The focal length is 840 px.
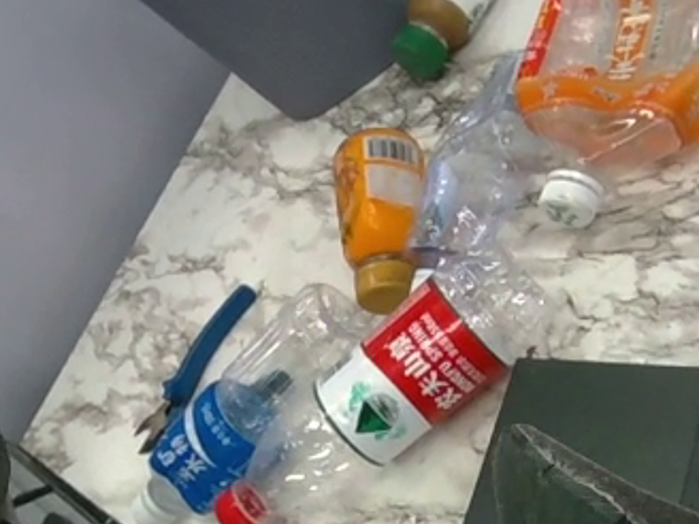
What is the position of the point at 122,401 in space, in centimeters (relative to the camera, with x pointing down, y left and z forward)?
(12.2, 19.8, 71.0)

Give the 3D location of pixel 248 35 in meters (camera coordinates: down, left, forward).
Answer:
(-0.179, 0.082, 0.677)

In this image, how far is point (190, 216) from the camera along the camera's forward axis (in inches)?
31.86

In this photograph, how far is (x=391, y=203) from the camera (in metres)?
0.536

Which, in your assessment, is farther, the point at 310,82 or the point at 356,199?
the point at 310,82

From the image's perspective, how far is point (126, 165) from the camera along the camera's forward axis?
90.0 cm

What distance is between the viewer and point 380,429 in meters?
0.444

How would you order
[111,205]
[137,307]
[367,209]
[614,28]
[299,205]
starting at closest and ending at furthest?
[614,28]
[367,209]
[299,205]
[137,307]
[111,205]

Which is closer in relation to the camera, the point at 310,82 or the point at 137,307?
the point at 310,82

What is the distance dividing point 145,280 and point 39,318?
14.2 centimetres

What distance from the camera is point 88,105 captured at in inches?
34.15

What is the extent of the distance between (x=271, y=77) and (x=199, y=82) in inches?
9.96

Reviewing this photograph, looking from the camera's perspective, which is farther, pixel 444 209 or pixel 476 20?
pixel 476 20

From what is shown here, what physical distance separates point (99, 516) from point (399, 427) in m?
0.323

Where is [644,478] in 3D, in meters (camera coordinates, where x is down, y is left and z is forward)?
(0.092, -0.125, 0.359)

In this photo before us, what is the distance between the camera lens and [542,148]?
1.752ft

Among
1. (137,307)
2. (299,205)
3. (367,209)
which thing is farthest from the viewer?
(137,307)

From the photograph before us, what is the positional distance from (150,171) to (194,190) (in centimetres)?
11.5

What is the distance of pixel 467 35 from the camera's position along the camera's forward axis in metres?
0.647

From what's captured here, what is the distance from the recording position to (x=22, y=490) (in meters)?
0.746

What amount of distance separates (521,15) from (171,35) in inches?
17.05

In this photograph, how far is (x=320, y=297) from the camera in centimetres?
51.2

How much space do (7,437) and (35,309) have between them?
0.138 metres
